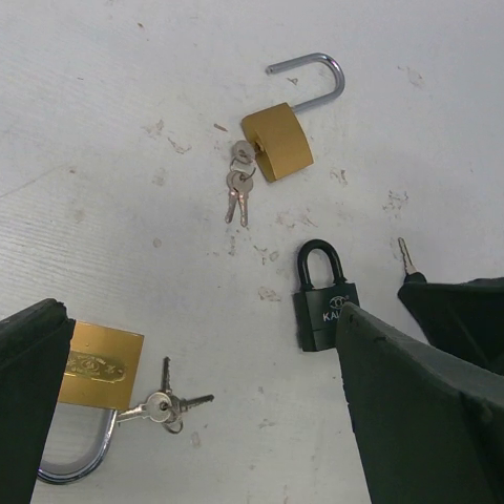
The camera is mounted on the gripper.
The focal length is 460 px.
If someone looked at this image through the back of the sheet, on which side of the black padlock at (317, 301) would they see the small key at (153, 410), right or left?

Right

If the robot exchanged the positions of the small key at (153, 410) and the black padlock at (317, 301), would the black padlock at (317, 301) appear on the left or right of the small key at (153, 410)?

Left

